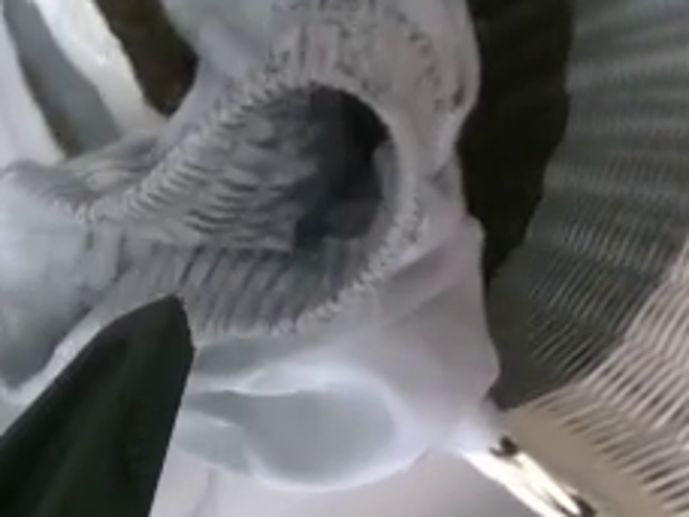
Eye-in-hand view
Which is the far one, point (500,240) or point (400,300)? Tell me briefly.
Point (500,240), I'd say.
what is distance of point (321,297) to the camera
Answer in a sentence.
It's roughly 0.222 m from the lens.
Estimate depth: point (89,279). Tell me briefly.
Approximately 0.266 m.
